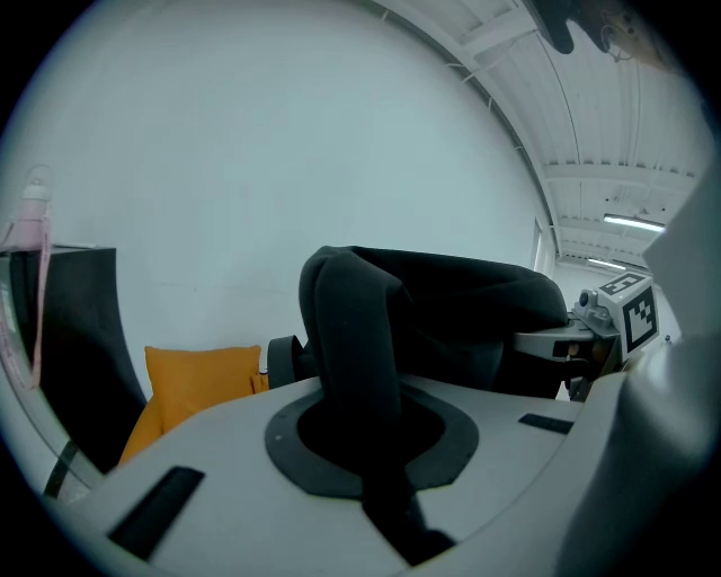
Please report the distance between the lens and the spot at pixel <490, 248>. about 108.9 centimeters
Say the depth of the spot at pixel <279, 214>. about 47.7 centimeters
Compute the depth of the spot at pixel <479, 246> in camera coordinates. about 100.2 centimeters
